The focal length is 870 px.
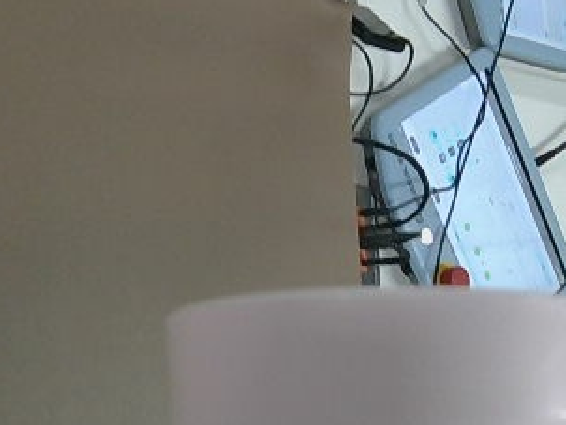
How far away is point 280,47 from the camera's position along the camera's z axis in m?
0.619

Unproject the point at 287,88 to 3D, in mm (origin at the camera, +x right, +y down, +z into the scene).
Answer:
(3, -88, 620)

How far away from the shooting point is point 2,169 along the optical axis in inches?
18.89

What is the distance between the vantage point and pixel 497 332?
109 millimetres

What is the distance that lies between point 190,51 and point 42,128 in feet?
0.389

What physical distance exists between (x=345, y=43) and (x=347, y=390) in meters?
0.576

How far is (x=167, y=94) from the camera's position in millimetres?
554

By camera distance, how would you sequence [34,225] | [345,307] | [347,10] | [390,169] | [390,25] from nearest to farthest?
[345,307] → [34,225] → [347,10] → [390,169] → [390,25]

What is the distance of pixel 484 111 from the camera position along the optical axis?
34.84 inches

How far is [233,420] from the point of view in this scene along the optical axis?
114mm

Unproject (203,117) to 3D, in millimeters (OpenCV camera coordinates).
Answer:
(-52, -62, 569)

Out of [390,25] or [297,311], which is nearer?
[297,311]

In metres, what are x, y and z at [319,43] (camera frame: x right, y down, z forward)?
(0.027, -0.125, 0.643)

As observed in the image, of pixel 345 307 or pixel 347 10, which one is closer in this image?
pixel 345 307

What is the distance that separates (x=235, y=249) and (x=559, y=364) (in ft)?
1.532

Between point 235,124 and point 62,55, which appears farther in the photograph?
point 235,124

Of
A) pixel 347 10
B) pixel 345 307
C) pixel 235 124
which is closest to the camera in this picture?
pixel 345 307

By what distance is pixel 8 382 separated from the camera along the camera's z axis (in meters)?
0.469

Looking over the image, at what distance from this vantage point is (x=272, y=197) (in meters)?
0.600

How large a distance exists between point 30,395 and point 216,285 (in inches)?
5.45

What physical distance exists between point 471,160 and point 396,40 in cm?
15.5

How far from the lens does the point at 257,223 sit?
59.0 cm

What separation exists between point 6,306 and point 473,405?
0.406m
